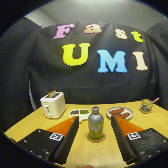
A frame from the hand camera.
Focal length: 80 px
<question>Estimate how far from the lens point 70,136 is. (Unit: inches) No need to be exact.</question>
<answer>Estimated at 3 inches.</answer>
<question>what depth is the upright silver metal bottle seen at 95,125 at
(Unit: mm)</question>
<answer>230 millimeters from the camera.</answer>
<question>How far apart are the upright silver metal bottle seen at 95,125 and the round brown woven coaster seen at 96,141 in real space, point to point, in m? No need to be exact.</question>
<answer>Somewhere around 0.13 meters.</answer>
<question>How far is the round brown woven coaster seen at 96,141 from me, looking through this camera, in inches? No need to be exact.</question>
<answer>About 10 inches.</answer>
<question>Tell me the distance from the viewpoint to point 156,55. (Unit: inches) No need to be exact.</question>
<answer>Approximately 25 inches.</answer>
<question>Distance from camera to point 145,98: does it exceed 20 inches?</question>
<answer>yep</answer>
